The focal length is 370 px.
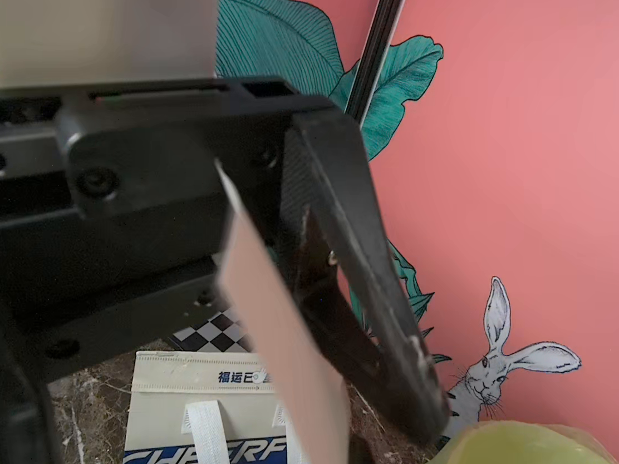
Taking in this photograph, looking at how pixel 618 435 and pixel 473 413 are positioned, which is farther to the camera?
pixel 473 413

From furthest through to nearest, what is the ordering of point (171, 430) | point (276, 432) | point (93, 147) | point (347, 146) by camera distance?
point (276, 432) → point (171, 430) → point (347, 146) → point (93, 147)

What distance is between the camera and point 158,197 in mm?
96

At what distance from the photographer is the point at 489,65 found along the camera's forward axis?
0.596 metres

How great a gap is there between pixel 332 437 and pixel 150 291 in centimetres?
6.4

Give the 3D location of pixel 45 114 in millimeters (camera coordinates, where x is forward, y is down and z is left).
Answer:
(89, -24, 58)

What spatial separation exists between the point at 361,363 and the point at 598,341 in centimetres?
54.0

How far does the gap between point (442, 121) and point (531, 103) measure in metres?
0.158

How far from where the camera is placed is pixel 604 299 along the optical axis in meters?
0.463

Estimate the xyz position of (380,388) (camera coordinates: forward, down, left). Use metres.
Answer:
(0.092, 0.037, -0.018)

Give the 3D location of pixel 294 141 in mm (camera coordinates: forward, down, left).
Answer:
(103, -23, 3)

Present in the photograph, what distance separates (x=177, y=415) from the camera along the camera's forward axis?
1.113 feet

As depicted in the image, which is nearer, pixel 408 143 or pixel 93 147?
pixel 93 147

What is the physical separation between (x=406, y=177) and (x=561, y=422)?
0.463m

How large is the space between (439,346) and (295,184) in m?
0.661

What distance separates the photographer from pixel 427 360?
0.263 ft

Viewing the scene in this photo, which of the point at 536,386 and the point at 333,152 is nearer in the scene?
the point at 333,152

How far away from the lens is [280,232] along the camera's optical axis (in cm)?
12.3

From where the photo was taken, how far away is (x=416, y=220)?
2.377 feet

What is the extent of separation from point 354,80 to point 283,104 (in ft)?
2.516

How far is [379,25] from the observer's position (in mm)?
760

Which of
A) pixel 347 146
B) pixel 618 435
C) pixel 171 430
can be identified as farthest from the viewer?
pixel 618 435

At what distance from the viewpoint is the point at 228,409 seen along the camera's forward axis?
35.2cm
